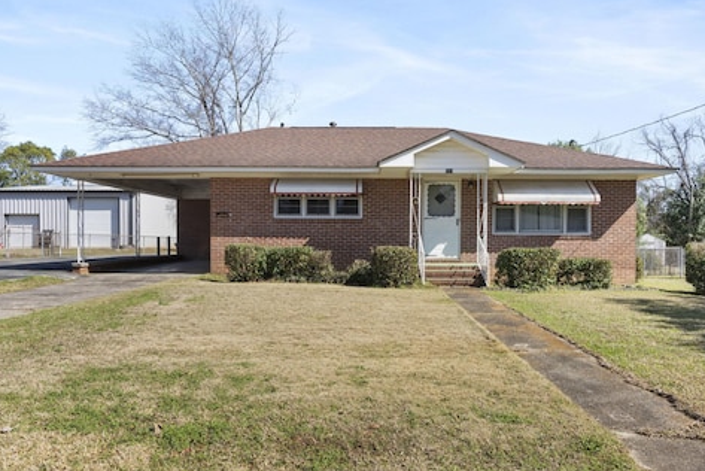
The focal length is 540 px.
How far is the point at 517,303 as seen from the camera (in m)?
9.85

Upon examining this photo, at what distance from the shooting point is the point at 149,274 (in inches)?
601

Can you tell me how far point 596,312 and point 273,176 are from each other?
9011mm

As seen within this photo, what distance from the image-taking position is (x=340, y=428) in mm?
3443

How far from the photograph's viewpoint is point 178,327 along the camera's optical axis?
22.8 feet

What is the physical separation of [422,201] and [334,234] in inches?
101

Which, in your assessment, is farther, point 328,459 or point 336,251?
point 336,251

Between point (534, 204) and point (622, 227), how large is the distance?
2.47 m

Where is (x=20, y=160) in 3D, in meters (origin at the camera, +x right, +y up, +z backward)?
(-37.14, 8.40, -62.11)

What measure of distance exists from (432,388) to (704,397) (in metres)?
2.12

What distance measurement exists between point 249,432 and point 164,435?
1.70ft

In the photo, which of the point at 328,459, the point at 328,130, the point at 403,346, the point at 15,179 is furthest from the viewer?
the point at 15,179

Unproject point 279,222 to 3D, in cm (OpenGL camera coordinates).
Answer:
(-199, 34, -1487)

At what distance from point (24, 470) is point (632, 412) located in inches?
154

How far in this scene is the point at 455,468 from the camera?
290 cm

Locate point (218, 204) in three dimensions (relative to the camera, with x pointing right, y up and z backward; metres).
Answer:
(-3.68, 0.84, -15.04)

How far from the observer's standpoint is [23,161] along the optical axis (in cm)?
6209

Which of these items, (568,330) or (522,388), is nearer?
(522,388)

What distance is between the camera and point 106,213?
3524 cm

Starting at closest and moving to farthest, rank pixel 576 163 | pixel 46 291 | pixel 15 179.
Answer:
pixel 46 291, pixel 576 163, pixel 15 179

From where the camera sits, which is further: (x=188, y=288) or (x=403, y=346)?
(x=188, y=288)

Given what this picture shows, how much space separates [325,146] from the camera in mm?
16327

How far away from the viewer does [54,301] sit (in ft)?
31.3
